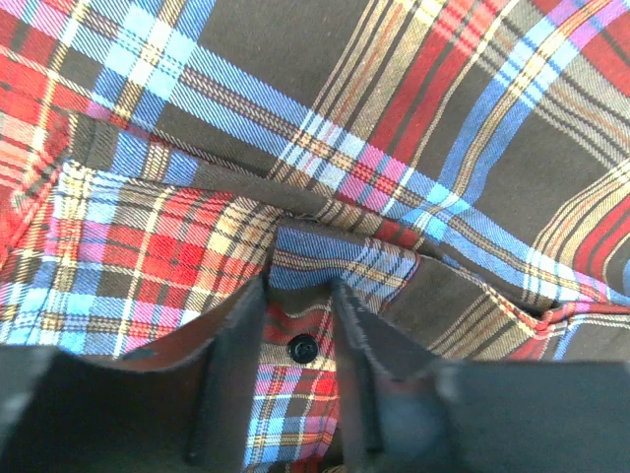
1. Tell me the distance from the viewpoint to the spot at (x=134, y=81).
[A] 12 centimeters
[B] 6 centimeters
[A]
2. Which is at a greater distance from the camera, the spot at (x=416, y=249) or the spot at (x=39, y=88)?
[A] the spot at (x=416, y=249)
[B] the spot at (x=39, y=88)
[A]
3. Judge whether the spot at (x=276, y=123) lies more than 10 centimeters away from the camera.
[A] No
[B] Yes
[B]
